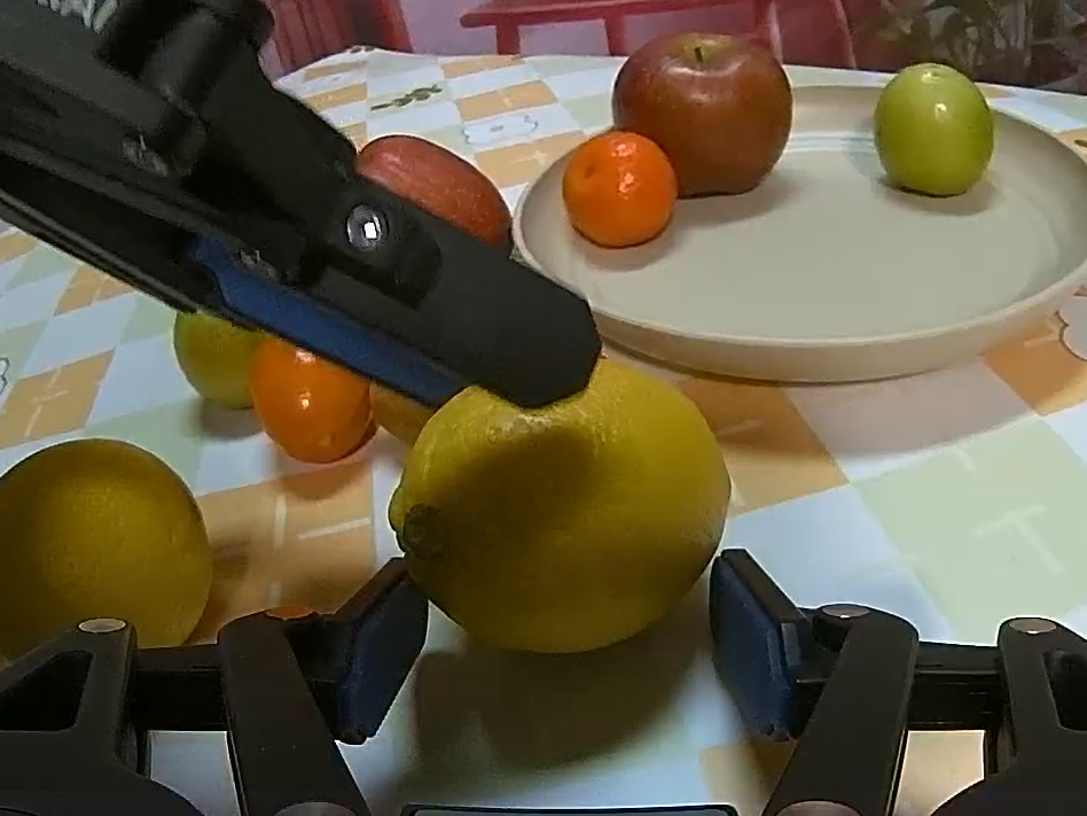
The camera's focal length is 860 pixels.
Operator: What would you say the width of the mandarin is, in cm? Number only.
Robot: 3.8
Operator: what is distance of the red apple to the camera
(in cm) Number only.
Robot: 28.4
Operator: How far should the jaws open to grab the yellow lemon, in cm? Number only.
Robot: 5.3
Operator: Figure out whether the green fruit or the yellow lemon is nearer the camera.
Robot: yellow lemon
